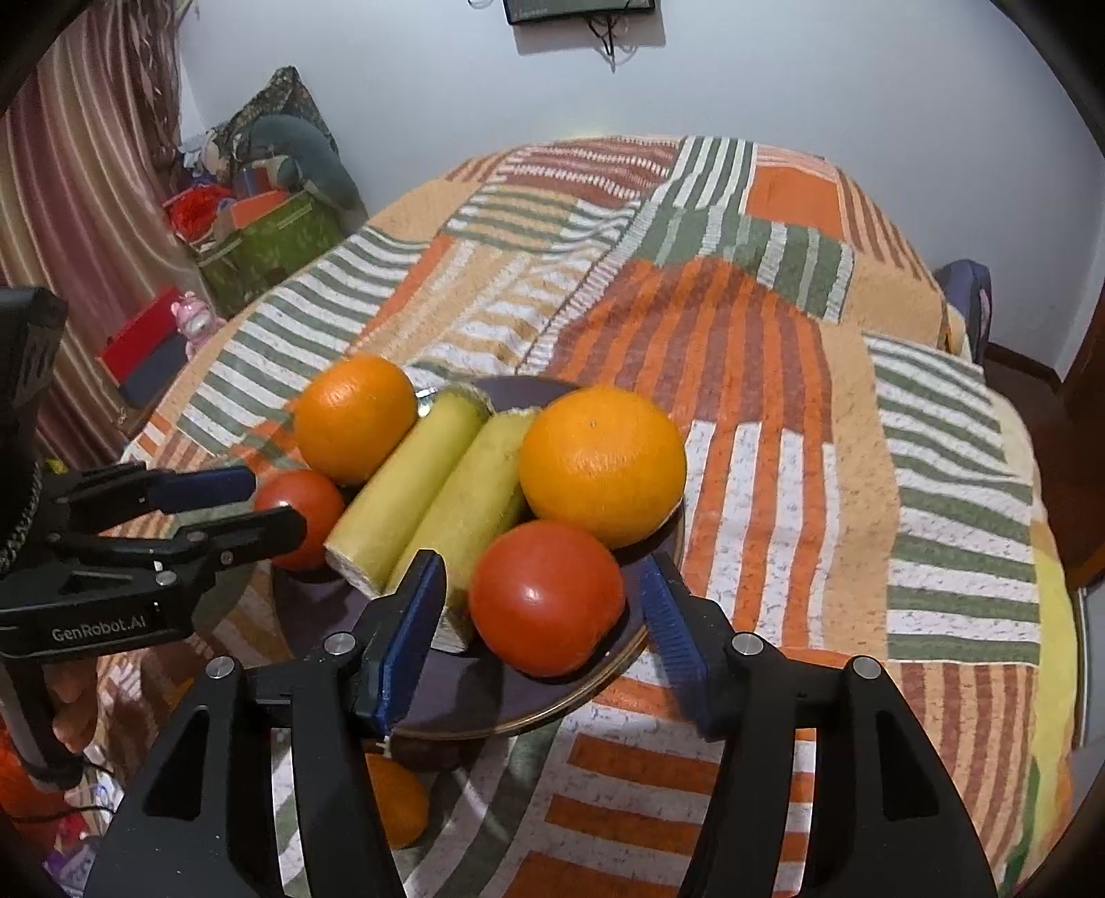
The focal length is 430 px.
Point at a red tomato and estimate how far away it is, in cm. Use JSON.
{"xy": [546, 593], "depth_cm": 11.3}
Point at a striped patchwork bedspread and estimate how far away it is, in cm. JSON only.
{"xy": [865, 510], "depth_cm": 14.8}
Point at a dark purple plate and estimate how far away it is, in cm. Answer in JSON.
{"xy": [466, 696], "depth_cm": 13.1}
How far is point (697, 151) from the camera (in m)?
0.43
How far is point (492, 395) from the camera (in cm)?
23.3
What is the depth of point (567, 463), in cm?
14.7
